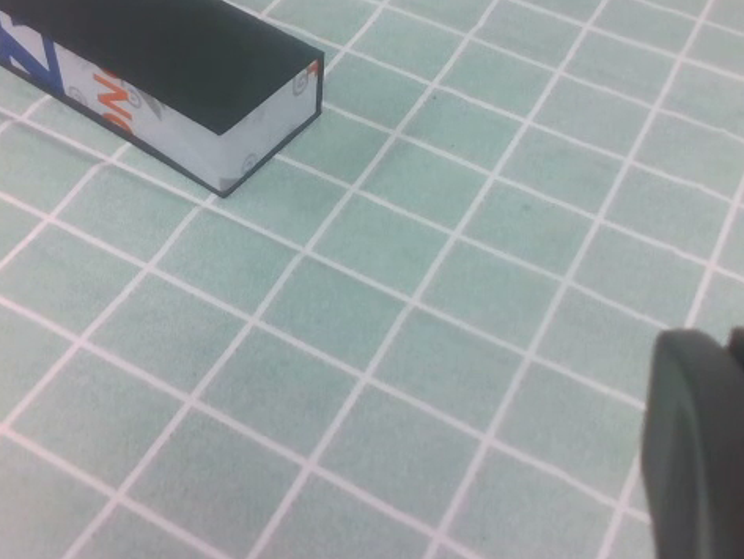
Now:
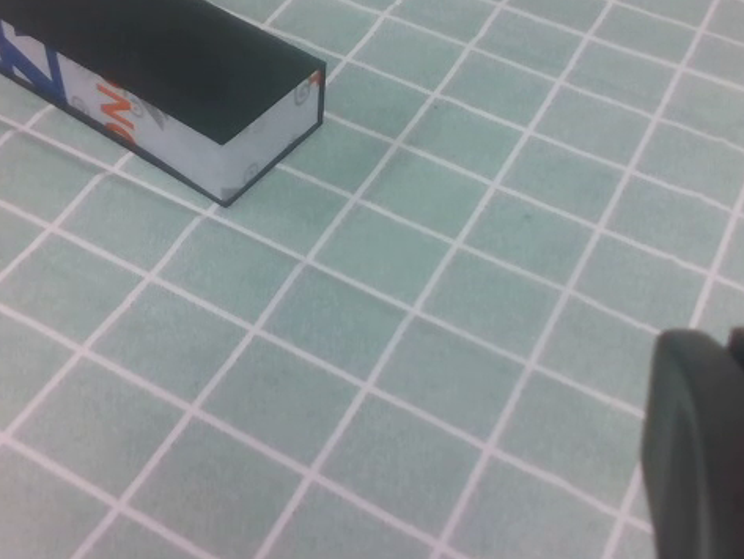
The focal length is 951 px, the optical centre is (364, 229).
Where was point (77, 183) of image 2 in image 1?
[75, 173]
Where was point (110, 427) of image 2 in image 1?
[108, 418]
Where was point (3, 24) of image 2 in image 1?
[0, 14]
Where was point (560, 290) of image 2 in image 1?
[559, 281]
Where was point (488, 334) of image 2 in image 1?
[487, 325]
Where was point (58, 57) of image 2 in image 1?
[56, 47]
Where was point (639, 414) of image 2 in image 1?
[638, 406]
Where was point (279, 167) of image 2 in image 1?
[277, 158]
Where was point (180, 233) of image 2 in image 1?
[178, 224]
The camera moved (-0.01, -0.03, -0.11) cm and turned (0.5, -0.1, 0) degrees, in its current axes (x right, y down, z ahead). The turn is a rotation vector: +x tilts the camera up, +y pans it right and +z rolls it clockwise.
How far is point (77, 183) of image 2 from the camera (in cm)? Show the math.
Same point in image 1: (75, 173)
Lens distortion: small
Without the rotation = (75, 173) rotated by (-0.5, 0.1, 0) degrees = (77, 181)
Disparity in y = 181 − 183 = -2 px, too small to triangulate
Depth by eye ≈ 40.9 cm
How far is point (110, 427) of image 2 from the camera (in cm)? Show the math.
Same point in image 1: (108, 418)
Lens distortion: small
Without the rotation = (108, 418) rotated by (-0.5, 0.1, 0) degrees = (109, 427)
Disparity in x = 109 − 110 = -1 px, too small to triangulate
Depth by eye ≈ 33.2 cm
